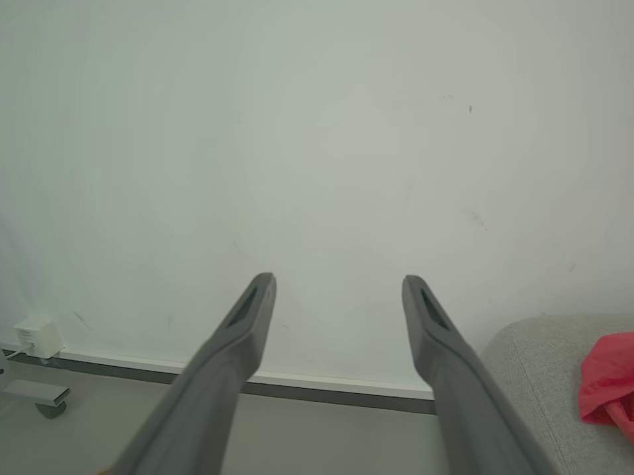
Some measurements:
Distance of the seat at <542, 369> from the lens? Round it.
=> 31 centimetres.
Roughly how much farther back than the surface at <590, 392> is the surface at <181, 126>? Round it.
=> 34 centimetres.
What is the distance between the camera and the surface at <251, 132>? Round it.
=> 55 centimetres.
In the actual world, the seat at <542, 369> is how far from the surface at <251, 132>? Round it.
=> 53 centimetres.
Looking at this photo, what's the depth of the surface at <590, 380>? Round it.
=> 25 centimetres.
